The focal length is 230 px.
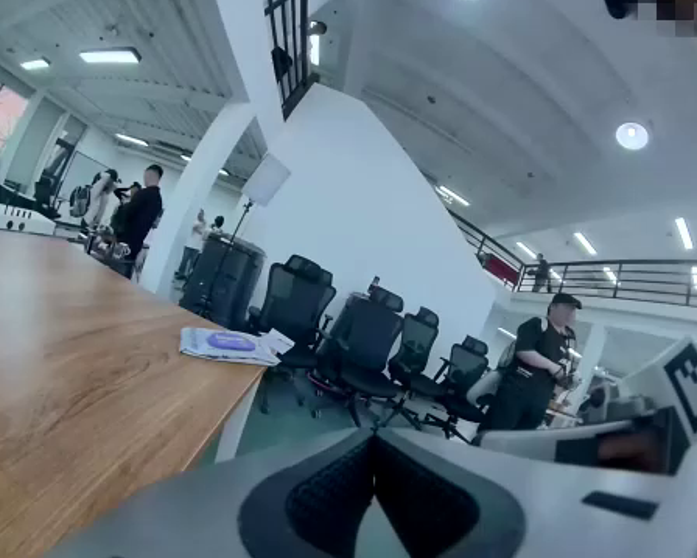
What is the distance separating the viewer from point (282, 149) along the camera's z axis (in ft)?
9.903

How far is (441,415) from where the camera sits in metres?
2.413

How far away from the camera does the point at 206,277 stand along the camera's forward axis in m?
2.139

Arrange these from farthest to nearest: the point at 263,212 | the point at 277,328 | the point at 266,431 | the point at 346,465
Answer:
the point at 263,212 > the point at 277,328 > the point at 266,431 > the point at 346,465

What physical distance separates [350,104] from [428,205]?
74.50 inches

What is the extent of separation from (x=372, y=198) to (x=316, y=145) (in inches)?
41.89

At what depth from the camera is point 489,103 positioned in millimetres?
3550

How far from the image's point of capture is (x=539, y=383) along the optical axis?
4.542 ft

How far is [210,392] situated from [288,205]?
2885 mm

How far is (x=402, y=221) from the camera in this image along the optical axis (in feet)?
10.285

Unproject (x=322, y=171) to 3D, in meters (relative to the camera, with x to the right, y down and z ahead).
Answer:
(-0.350, -1.423, 3.036)

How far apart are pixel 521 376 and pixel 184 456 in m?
2.066

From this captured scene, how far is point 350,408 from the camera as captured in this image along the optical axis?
6.074 feet

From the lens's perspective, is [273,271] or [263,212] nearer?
[273,271]

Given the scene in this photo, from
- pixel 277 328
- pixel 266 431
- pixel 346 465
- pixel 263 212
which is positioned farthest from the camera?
pixel 263 212

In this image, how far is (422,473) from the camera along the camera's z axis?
0.227ft

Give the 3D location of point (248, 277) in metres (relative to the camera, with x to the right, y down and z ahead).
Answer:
(-1.024, -0.029, 2.344)

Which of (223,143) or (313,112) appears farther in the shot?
(313,112)

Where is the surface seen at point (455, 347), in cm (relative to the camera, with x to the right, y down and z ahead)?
(120.3, 76.2, 241.4)

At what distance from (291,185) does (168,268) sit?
1742 millimetres

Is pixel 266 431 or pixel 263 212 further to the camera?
pixel 263 212

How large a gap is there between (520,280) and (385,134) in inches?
168.55

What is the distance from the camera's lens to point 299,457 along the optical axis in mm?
78
